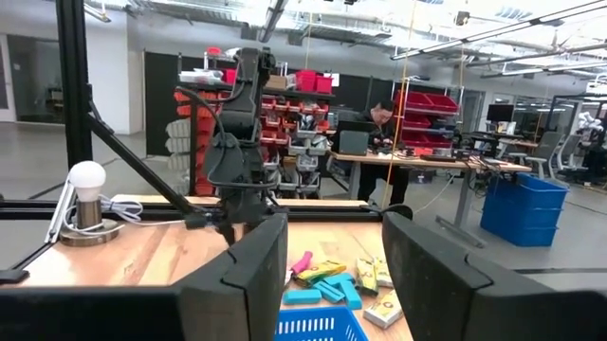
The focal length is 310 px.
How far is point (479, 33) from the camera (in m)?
4.793
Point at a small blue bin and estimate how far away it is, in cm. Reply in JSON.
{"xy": [315, 323], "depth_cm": 36.9}
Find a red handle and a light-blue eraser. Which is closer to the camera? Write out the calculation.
Red handle: at (302, 264), depth: about 56.0 cm
Light-blue eraser: at (332, 294), depth: about 48.4 cm
Compare the depths: 48.4 < 56.0
Answer: light-blue eraser
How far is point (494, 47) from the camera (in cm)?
522.4
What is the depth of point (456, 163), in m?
2.814
